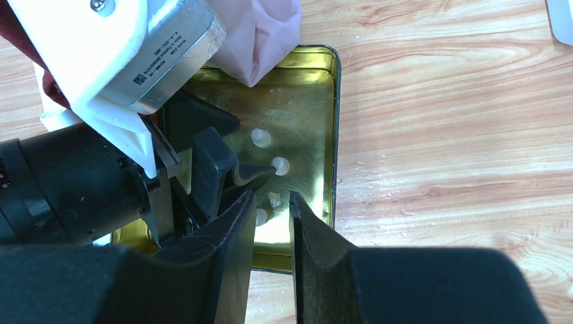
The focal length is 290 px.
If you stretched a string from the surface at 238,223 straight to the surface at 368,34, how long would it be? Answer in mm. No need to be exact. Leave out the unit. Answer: 232
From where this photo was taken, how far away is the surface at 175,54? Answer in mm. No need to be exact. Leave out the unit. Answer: 87
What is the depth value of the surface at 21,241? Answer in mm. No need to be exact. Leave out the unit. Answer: 112
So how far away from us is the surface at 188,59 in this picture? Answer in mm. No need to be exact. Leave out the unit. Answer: 92
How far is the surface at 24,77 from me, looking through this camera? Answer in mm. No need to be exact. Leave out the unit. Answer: 302
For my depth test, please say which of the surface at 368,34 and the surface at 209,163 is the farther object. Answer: surface at 368,34
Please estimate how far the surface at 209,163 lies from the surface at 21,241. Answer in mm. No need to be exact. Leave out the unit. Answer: 78
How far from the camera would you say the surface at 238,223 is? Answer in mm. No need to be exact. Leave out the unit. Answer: 99
